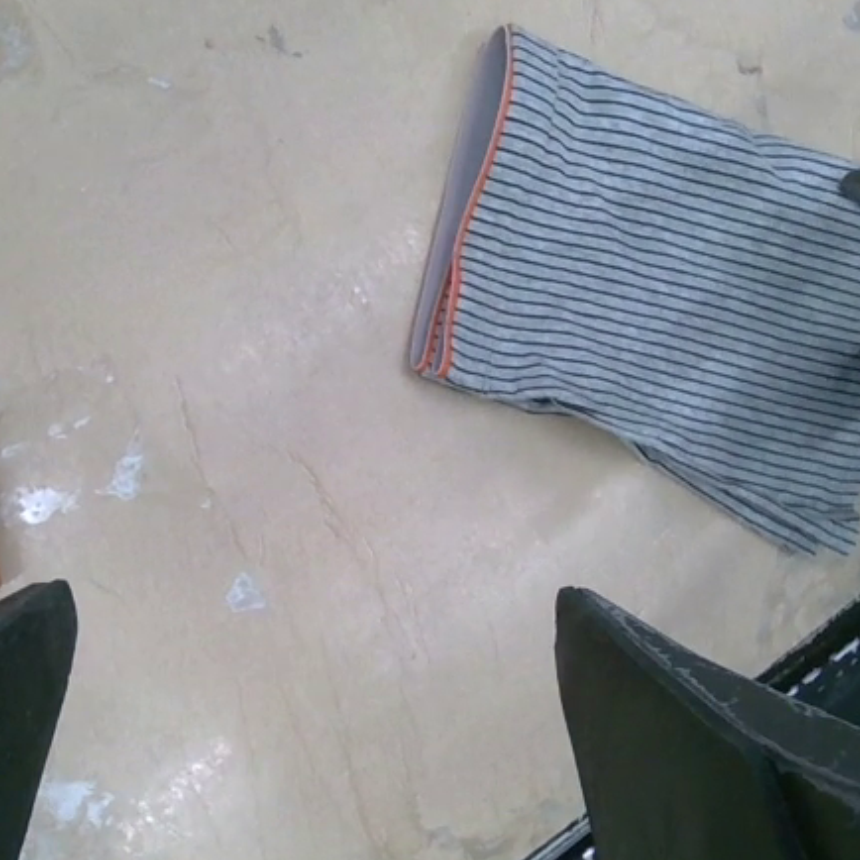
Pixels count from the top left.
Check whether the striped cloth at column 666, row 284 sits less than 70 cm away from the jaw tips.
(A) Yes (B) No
A
